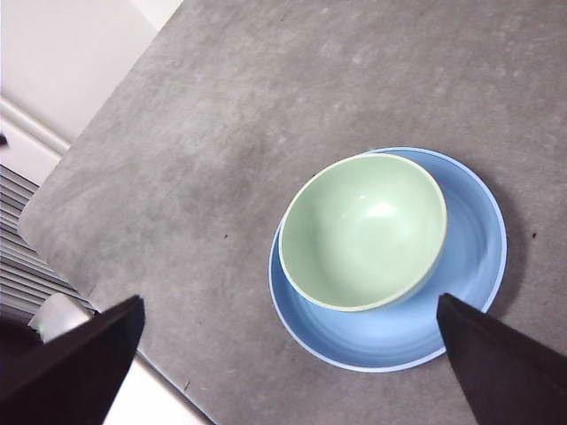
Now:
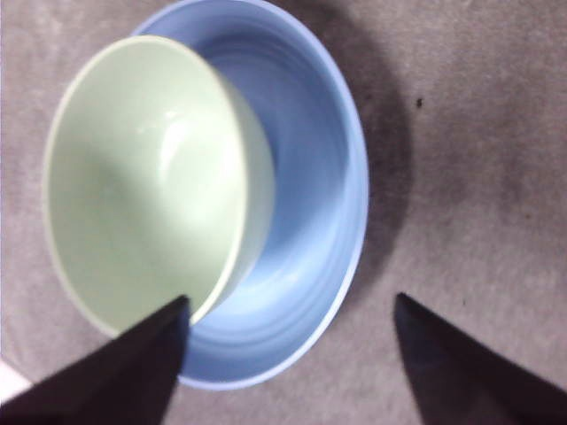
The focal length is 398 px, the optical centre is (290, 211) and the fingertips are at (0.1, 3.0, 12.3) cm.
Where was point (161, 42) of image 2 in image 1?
[401, 159]
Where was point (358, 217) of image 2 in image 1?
[491, 288]
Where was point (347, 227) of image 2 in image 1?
[477, 294]
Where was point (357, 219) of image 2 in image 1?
[489, 289]
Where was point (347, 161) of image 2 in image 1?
[485, 253]
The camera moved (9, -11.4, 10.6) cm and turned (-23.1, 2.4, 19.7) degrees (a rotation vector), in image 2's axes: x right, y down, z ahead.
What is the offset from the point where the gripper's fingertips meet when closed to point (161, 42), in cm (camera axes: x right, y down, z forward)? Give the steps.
In image 1: (401, 159)
Lens distortion: small
With the camera's turn undone = (401, 159) rotated by (23.1, -2.4, -19.7) degrees = (342, -59)
Parallax in x = 342 - 161 = 181 px
Pixels from centre = 342 - 290 = 52 px
Depth = (focal length * move right - pixels from centre * move ahead) / parallax = (398 * 9 - 52 * 10.6) / 181 = (3582 - 551.2) / 181 = 3030.8 / 181 = 16.7 cm
Right of the camera = (x - centre x) * depth / focal length = (161 - 290) * 16.7 / 398 = -5.4 cm
Down from the camera = (y - centre y) * depth / focal length = (42 - 211) * 16.7 / 398 = -7.1 cm
From the fingertips = (right, down, depth) - fingertips = (-5.4, -7.1, 16.7) - (0.1, 3.0, 12.3) = (-5.5, -10.1, 4.4) cm
Between the fingers? no
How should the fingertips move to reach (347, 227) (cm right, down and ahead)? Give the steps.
In image 1: (477, 294)
Lens distortion: small
With the camera's turn undone = (477, 294) rotated by (23.1, -2.4, -19.7) degrees = (452, 68)
Parallax in y = 68 - 227 = -159 px
Pixels from centre = 68 - 211 = -143 px
Depth = (focal length * move down - pixels from centre * move ahead) / parallax = (398 * (-11.4) - (-143) * 10.6) / (-159) = (-4537.2 - (-1515.8)) / (-159) = -3021.4 / (-159) = 19.0 cm
Right of the camera = (x - centre x) * depth / focal length = (347 - 290) * 19.0 / 398 = 2.7 cm
Down from the camera = (y - centre y) * depth / focal length = (227 - 211) * 19.0 / 398 = 0.8 cm
From the fingertips = (right, down, depth) - fingertips = (2.7, 0.8, 19.0) - (0.1, 3.0, 12.3) = (2.6, -2.2, 6.7) cm
Between the fingers? no
